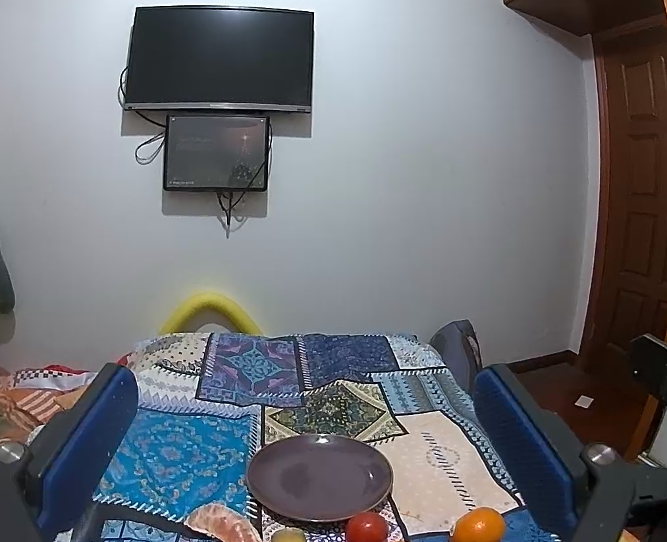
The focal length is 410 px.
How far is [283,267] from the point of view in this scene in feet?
5.35

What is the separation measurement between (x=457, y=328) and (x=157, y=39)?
1.73 m

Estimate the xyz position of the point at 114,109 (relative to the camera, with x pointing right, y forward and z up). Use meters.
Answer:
(-0.850, 1.327, 0.627)

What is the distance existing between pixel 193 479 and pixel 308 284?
1227mm

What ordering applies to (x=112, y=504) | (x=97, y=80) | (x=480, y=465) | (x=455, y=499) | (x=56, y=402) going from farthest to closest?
(x=97, y=80), (x=56, y=402), (x=480, y=465), (x=455, y=499), (x=112, y=504)

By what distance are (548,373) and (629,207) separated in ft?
3.47

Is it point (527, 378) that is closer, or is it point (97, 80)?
point (97, 80)

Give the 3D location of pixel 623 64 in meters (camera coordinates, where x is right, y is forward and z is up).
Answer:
(1.660, 1.615, 1.114)

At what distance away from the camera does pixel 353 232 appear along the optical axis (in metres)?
1.68

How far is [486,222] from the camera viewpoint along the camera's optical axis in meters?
1.86

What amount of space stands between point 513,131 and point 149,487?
2.05 meters

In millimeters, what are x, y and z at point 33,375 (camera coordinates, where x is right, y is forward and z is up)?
(-796, 844, -295)

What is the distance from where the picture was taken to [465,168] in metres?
1.77

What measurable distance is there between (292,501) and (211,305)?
3.906 ft

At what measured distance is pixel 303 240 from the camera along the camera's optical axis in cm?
163.2

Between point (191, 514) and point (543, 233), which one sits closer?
point (191, 514)

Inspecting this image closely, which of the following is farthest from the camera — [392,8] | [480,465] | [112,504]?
[392,8]

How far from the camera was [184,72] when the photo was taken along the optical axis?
131.6cm

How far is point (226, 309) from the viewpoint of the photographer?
5.147 feet

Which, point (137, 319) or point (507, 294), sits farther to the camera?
point (507, 294)

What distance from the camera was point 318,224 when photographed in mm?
1635

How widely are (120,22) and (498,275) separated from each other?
6.896 feet

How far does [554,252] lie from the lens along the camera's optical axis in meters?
2.03
